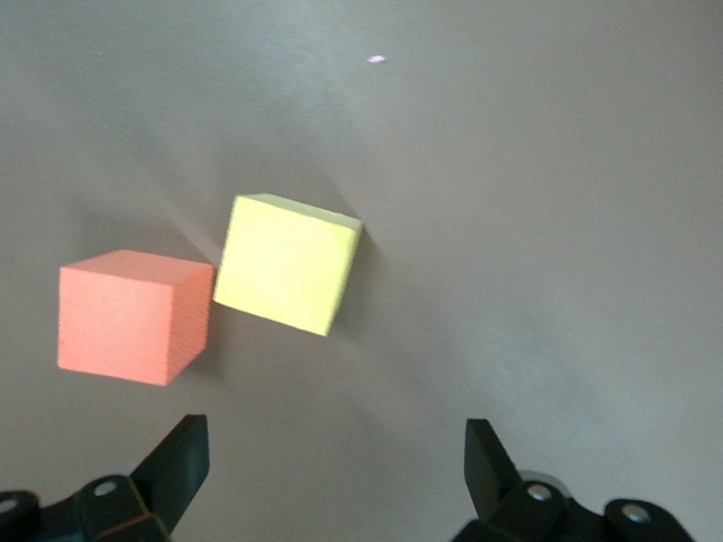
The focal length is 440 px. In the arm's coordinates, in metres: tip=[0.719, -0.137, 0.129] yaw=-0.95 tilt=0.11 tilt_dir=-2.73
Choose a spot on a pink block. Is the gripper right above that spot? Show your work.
Pink block: pixel (133, 307)
Spot straight below the gripper: (354, 328)
Error right in the picture ≈ -0.117 m
Error up in the picture ≈ 0.032 m
Picture right, in the arm's axes = (cos(yaw), sin(yaw)) = (cos(-0.95), sin(-0.95)) = (0.582, -0.813)
Picture up, in the arm's axes = (-sin(yaw), cos(yaw)) = (0.813, 0.582)
Move = error right · picture right + error up · picture up = -0.117 · (0.582, -0.813) + 0.032 · (0.813, 0.582) = (-0.042, 0.114) m
New position = tip + move = (0.719, -0.137) + (-0.042, 0.114) = (0.677, -0.023) m
Length of the move = √((-0.042)² + 0.114²) = 0.121 m
Lined up (within 0.02 m)? 0.121 ≥ 0.02, so no
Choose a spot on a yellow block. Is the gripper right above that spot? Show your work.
Yellow block: pixel (289, 248)
Spot straight below the gripper: (354, 328)
Error right in the picture ≈ -0.030 m
Error up in the picture ≈ 0.063 m
Picture right, in the arm's axes = (cos(yaw), sin(yaw)) = (cos(-0.95), sin(-0.95)) = (0.582, -0.813)
Picture up, in the arm's axes = (-sin(yaw), cos(yaw)) = (0.813, 0.582)
Move = error right · picture right + error up · picture up = -0.030 · (0.582, -0.813) + 0.063 · (0.813, 0.582) = (0.034, 0.061) m
New position = tip + move = (0.719, -0.137) + (0.034, 0.061) = (0.753, -0.076) m
Length of the move = √(0.034² + 0.061²) = 0.070 m
Lined up (within 0.02 m)? 0.070 ≥ 0.02, so no
